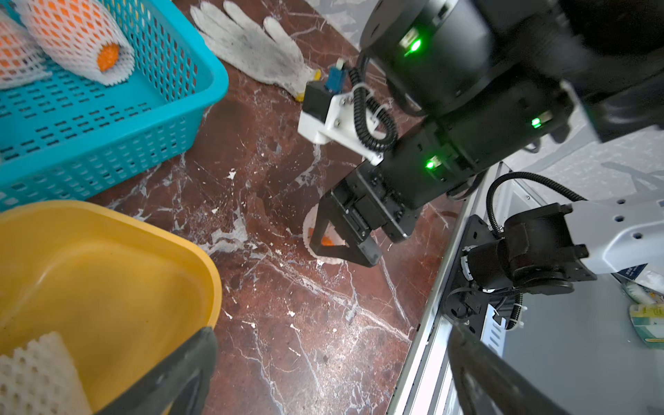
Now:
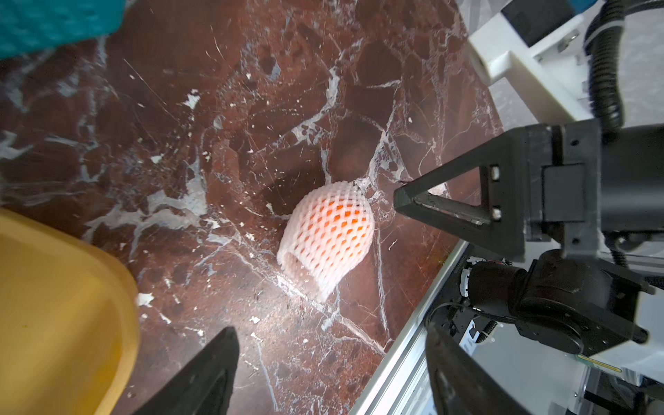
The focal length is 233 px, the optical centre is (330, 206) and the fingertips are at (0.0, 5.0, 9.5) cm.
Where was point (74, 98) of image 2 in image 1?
[170, 185]
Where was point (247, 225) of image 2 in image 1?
[275, 244]
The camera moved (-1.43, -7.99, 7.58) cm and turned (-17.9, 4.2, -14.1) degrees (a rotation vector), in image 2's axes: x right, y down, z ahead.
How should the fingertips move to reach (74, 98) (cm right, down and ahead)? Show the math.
Match in image 1: (170, 185)
Lens distortion: small
Without the rotation = (170, 185) rotated by (17.9, -4.2, 14.1) degrees = (144, 54)
Shift in x = 144 - 74 = 70 px
Pixels from centre = 144 - 330 = -186 px
Depth = (focal length * move right - pixels from centre * move ahead) / shift = (233 * (-1.43) - (-186) * 7.58) / 70 = (-333.19 - (-1409.88)) / 70 = 1076.69 / 70 = 15.4 cm
Right of the camera ~ -17.0 cm
Down from the camera ~ -6.8 cm
Offset = (right, down, depth) - fingertips = (-17.0, -6.8, 15.4) - (0.0, 5.0, 9.5) = (-17.0, -11.8, 5.9) cm
Would the fingertips close on that exact spot? no
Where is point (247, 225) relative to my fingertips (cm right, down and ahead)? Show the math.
Match in image 1: (275, 244)
Lens distortion: small
Without the rotation = (275, 244) rotated by (17.9, -4.2, 14.1) degrees = (257, 154)
Shift in y = 154 - 225 = -71 px
Pixels from centre = 154 - 206 = -52 px
Depth = (focal length * move down - pixels from centre * move ahead) / shift = (233 * (-7.99) - (-52) * 7.58) / (-71) = (-1861.67 - (-394.16)) / (-71) = -1467.51 / (-71) = 20.7 cm
Right of the camera ~ -7.3 cm
Down from the camera ~ 1.5 cm
Offset = (right, down, depth) - fingertips = (-7.3, 1.5, 20.7) - (0.0, 5.0, 9.5) = (-7.3, -3.5, 11.2) cm
Would the fingertips close on that exact spot? no
